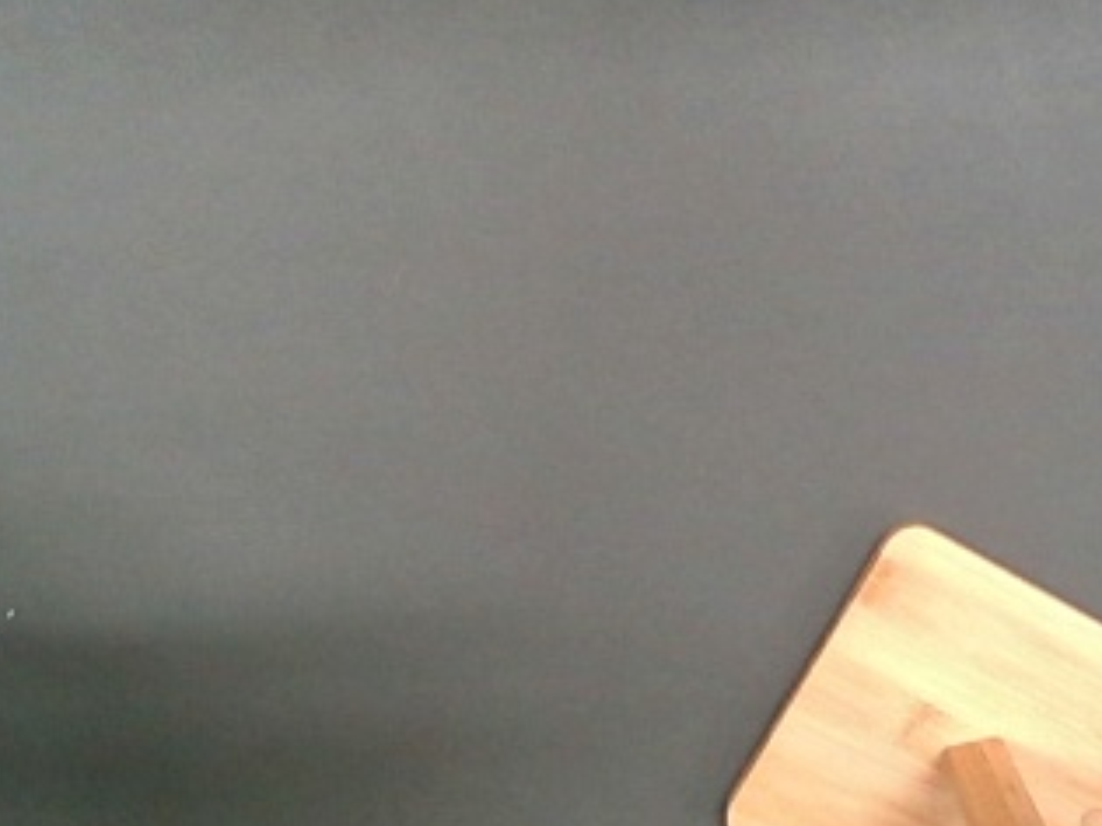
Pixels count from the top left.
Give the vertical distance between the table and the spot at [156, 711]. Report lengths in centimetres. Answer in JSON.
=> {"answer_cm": 0.0}
